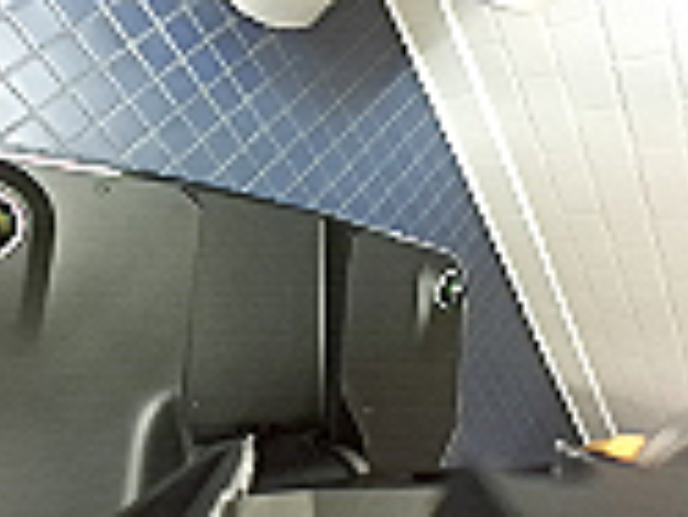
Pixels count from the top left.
State how much farther from the camera the point at 476,349 is than the point at 388,206. Give it in inches.

10.0 inches

